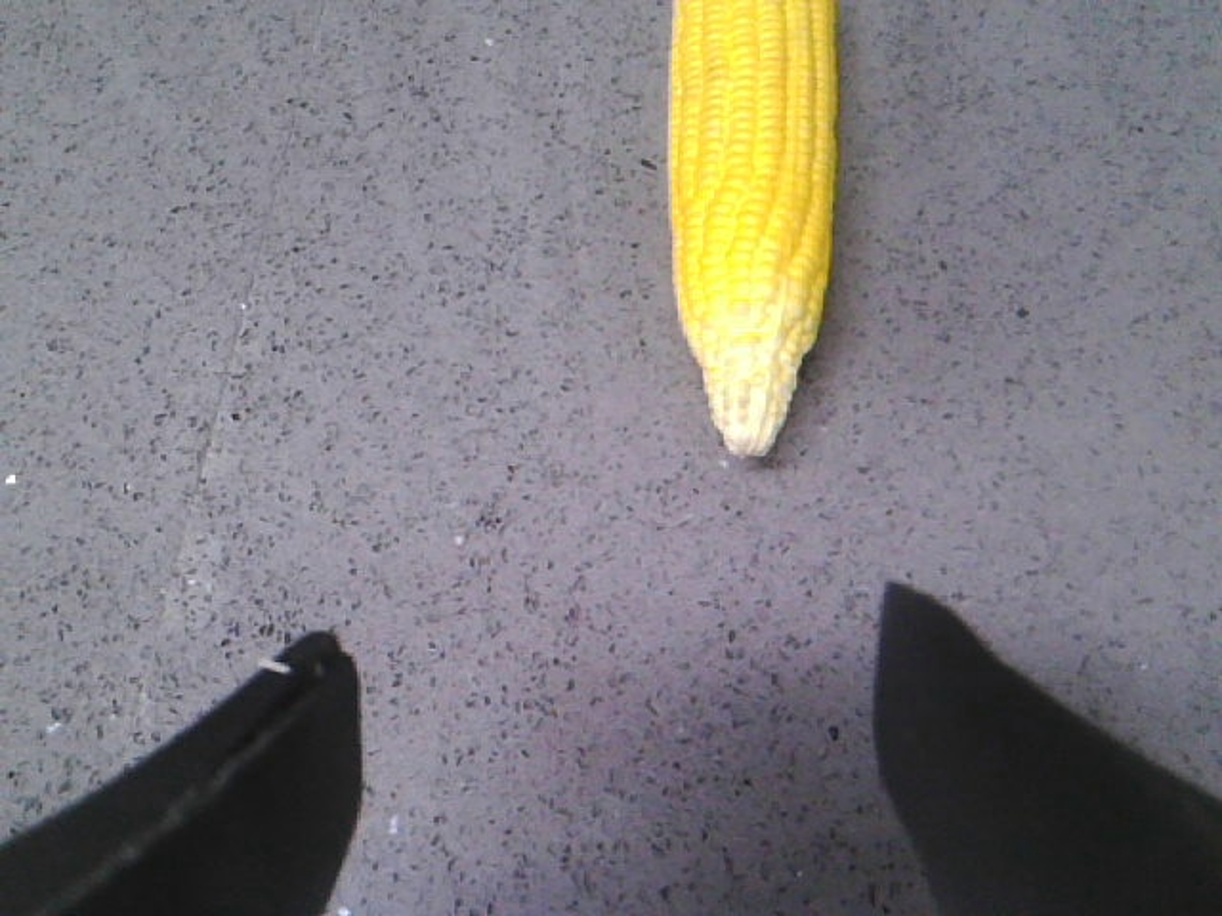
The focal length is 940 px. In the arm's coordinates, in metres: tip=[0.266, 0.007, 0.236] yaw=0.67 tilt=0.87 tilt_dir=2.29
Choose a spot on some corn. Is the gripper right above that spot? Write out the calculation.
Corn: at (753, 62)
Going straight down, the gripper lands at: (657, 823)
Gap right in the image ≈ 0.037 m
Gap up in the image ≈ 0.198 m
Image right, in the arm's axes = (cos(yaw), sin(yaw)) = (cos(0.67), sin(0.67)) = (0.784, 0.621)
Image up, in the arm's axes = (-sin(yaw), cos(yaw)) = (-0.621, 0.784)
Move = gap right × image right + gap up × image up = 0.037 × (0.784, 0.621) + 0.198 × (-0.621, 0.784) = (-0.094, 0.178) m
New position = tip + move = (0.266, 0.007) + (-0.094, 0.178) = (0.172, 0.185) m
Distance to move = √((-0.094)² + 0.178²) = 0.201 m
Lined up (within 0.02 m)? 0.201 ≥ 0.02, so no
